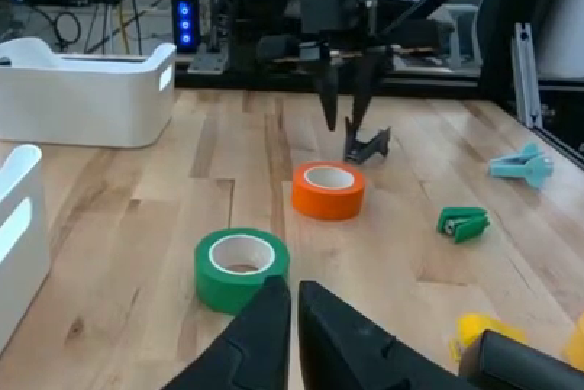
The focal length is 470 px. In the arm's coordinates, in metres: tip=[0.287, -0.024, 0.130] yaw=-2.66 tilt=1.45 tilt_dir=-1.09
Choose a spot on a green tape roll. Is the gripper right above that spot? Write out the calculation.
Green tape roll: at (241, 255)
Going straight down, the gripper lands: below the picture
Error right in the picture ≈ -0.011 m
Error up in the picture ≈ 0.185 m
Picture right, in the arm's axes = (cos(yaw), sin(yaw)) = (cos(-2.66), sin(-2.66)) = (-0.886, -0.463)
Picture up, in the arm's axes = (-sin(yaw), cos(yaw)) = (0.463, -0.886)
Move = error right * picture right + error up * picture up = -0.011 * (-0.886, -0.463) + 0.185 * (0.463, -0.886) = (0.095, -0.159) m
Goal = tip + move = (0.287, -0.024) + (0.095, -0.159) = (0.382, -0.183) m
Length of the move = sqrt(0.095^2 + (-0.159)^2) = 0.185 m
Lined up (within 0.02 m)? 0.185 >= 0.02, so no
